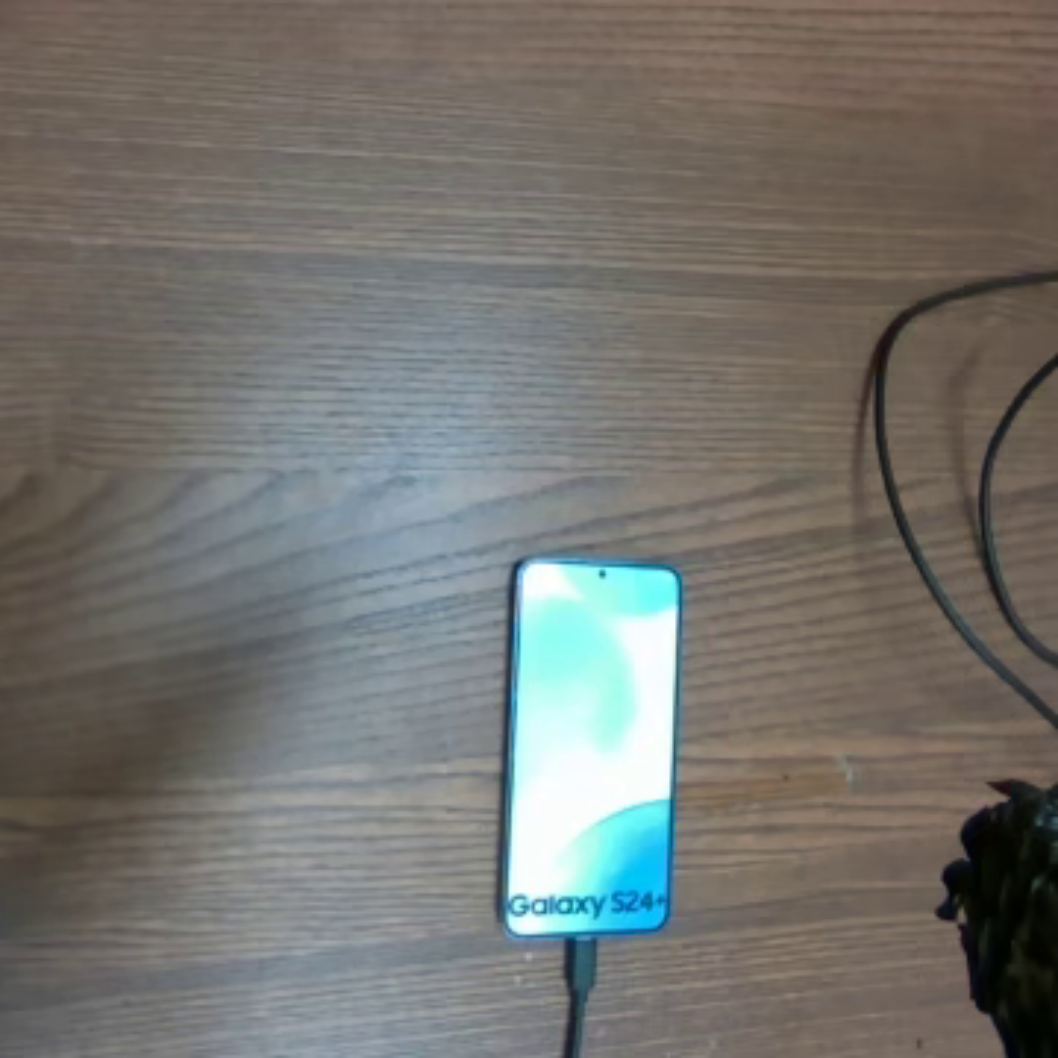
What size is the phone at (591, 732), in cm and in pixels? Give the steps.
Actual size ≈ 15.7 cm
Edge pixels: (584, 935), (597, 562)
Size in pixels = √((597 − 584)² + (935 − 562)²) = 373 px
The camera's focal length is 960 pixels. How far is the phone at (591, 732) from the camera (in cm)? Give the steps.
Distance from the camera = focal length × actual size / size in pixels = 960 × 15.7 / 373 = 40.4 cm
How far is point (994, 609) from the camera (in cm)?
46.6
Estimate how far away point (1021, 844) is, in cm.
8.5
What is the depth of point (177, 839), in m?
0.37
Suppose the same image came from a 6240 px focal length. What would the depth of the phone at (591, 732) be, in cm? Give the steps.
Distance from the camera = focal length × actual size / size in pixels = 6240 × 15.7 / 373 = 262.6 cm
